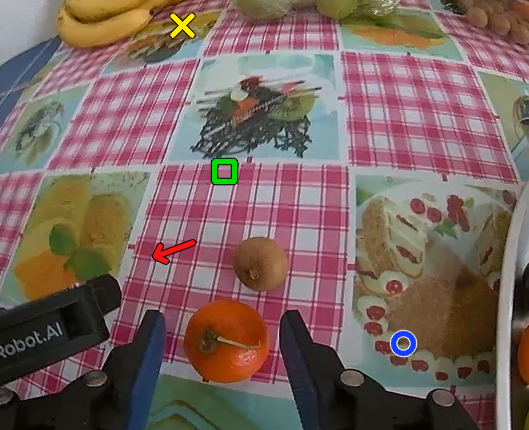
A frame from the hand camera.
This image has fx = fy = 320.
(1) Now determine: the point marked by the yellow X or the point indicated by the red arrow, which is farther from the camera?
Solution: The point marked by the yellow X is further away.
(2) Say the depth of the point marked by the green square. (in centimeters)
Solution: 19.8cm or so.
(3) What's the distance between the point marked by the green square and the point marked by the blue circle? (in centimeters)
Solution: My estimate is 14.3cm.
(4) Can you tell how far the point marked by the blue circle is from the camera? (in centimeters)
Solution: It's about 13.4cm away.
